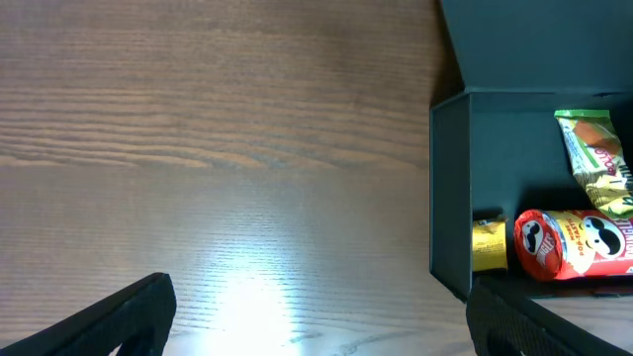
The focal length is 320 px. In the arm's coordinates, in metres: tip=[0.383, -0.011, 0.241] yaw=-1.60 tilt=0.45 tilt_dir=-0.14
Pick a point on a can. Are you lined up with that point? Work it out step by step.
Can: at (572, 242)
Going straight down, the gripper lands at: (305, 208)
Offset right in the picture ≈ 0.240 m
Offset up in the picture ≈ -0.023 m
Picture right, in the arm's axes = (cos(yaw), sin(yaw)) = (cos(-1.60), sin(-1.60)) = (-0.029, -1.000)
Picture up, in the arm's axes = (-sin(yaw), cos(yaw)) = (1.000, -0.029)
Move = offset right × picture right + offset up × picture up = 0.240 × (-0.029, -1.000) + (-0.023) × (1.000, -0.029) = (-0.030, -0.239) m
New position = tip + move = (0.383, -0.011) + (-0.030, -0.239) = (0.353, -0.250) m
Distance to move = √((-0.030)² + (-0.239)²) = 0.241 m
Lined up (within 0.02 m)? 0.241 ≥ 0.02, so no
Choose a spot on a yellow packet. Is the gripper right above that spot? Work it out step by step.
Yellow packet: at (489, 228)
Going straight down, the gripper lands at: (305, 208)
Offset right in the picture ≈ 0.189 m
Offset up in the picture ≈ -0.018 m
Picture right, in the arm's axes = (cos(yaw), sin(yaw)) = (cos(-1.60), sin(-1.60)) = (-0.029, -1.000)
Picture up, in the arm's axes = (-sin(yaw), cos(yaw)) = (1.000, -0.029)
Move = offset right × picture right + offset up × picture up = 0.189 × (-0.029, -1.000) + (-0.018) × (1.000, -0.029) = (-0.023, -0.188) m
New position = tip + move = (0.383, -0.011) + (-0.023, -0.188) = (0.360, -0.199) m
Distance to move = √((-0.023)² + (-0.188)²) = 0.189 m
Lined up (within 0.02 m)? 0.189 ≥ 0.02, so no
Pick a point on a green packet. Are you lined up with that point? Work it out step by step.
Green packet: at (600, 171)
Going straight down, the gripper lands at: (305, 208)
Offset right in the picture ≈ 0.301 m
Offset up in the picture ≈ 0.042 m
Picture right, in the arm's axes = (cos(yaw), sin(yaw)) = (cos(-1.60), sin(-1.60)) = (-0.029, -1.000)
Picture up, in the arm's axes = (-sin(yaw), cos(yaw)) = (1.000, -0.029)
Move = offset right × picture right + offset up × picture up = 0.301 × (-0.029, -1.000) + 0.042 × (1.000, -0.029) = (0.033, -0.302) m
New position = tip + move = (0.383, -0.011) + (0.033, -0.302) = (0.416, -0.313) m
Distance to move = √(0.033² + (-0.302)²) = 0.304 m
Lined up (within 0.02 m)? 0.304 ≥ 0.02, so no
